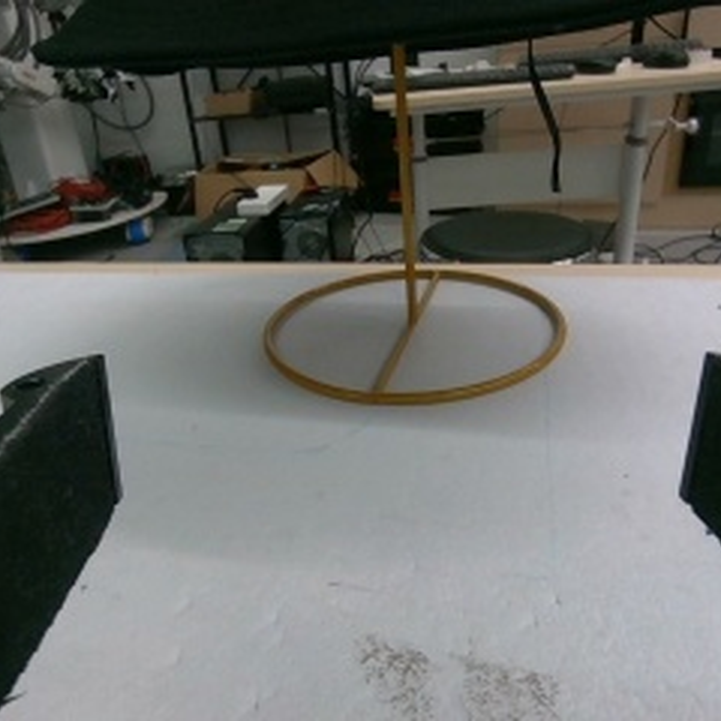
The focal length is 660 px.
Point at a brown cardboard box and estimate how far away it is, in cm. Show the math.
Pixel: (256, 169)
Edges: (198, 189), (342, 162)
Apparent size = sqrt((342 - 198)**2 + (189 - 162)**2) = 147 px
True size ~ 61.3 cm
Distance from the camera = focal length * true size / apparent size = 660 * 61.3 / 147 = 275.2 cm
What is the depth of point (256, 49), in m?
0.234
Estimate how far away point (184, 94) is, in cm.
304.1
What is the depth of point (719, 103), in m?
2.231
